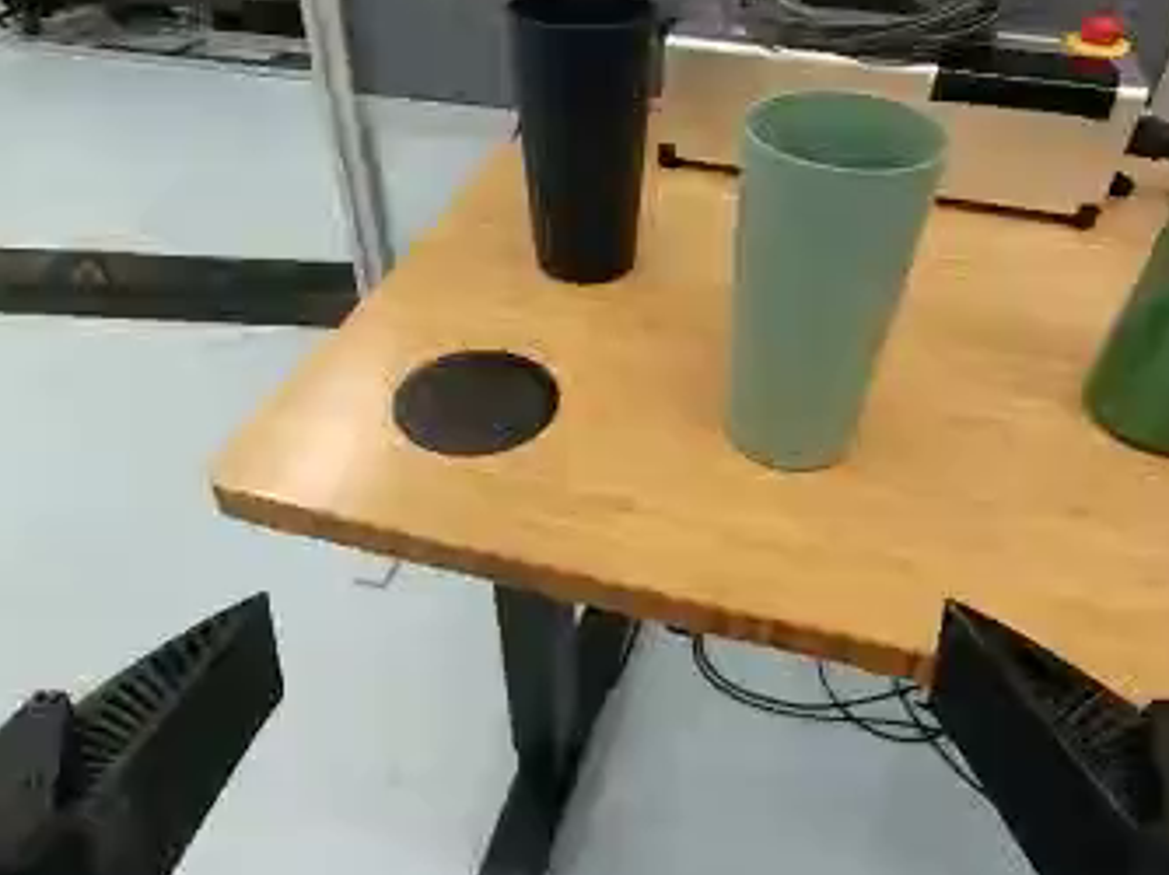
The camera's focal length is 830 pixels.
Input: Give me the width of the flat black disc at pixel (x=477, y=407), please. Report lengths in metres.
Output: Around 0.092 m, I'd say.
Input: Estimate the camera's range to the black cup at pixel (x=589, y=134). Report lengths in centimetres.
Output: The black cup at pixel (x=589, y=134) sits about 49.3 cm away.
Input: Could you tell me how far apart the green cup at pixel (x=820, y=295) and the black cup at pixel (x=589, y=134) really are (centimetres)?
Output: Somewhere around 20.7 cm.
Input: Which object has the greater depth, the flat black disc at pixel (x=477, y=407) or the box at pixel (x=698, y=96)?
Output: Probably the box.
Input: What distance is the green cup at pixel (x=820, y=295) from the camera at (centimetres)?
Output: 35.7 cm from the camera.
